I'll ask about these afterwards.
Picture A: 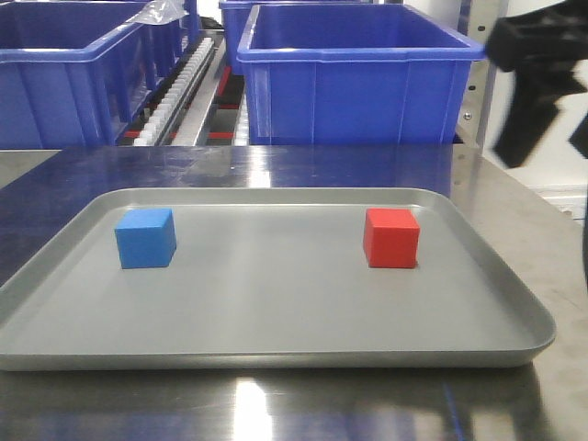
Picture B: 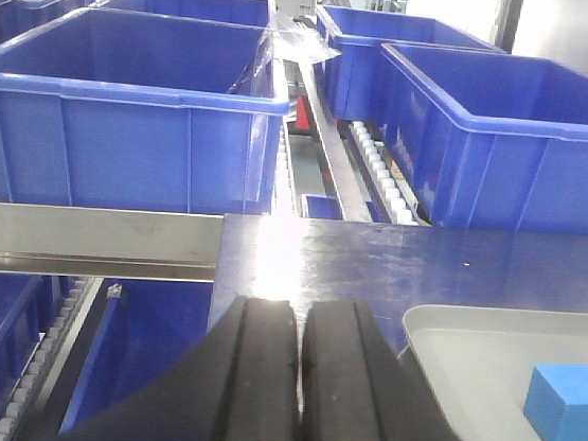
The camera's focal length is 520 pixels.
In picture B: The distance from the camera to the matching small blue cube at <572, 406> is 298 mm.
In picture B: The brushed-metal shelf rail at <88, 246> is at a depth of 650 mm.
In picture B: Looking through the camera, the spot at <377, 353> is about 96 mm away.
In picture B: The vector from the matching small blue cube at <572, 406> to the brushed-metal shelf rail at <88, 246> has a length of 547 mm.
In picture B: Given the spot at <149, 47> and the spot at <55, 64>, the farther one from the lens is the spot at <149, 47>.
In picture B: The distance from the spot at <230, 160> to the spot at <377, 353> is 527 mm.
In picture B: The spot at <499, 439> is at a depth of 317 mm.
